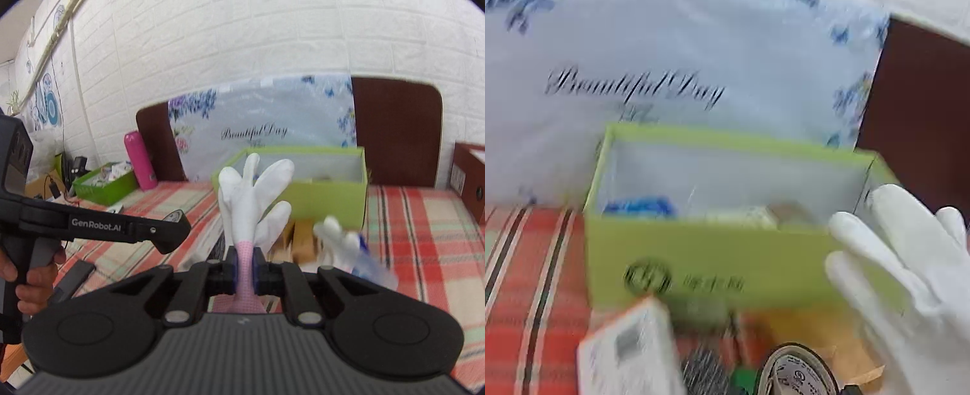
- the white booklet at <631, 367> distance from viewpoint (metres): 0.27
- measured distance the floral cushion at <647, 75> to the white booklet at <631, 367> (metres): 0.28
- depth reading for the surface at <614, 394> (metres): 0.26
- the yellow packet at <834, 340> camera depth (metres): 0.34
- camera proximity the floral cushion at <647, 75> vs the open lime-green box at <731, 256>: open lime-green box
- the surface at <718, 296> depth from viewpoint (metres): 0.37
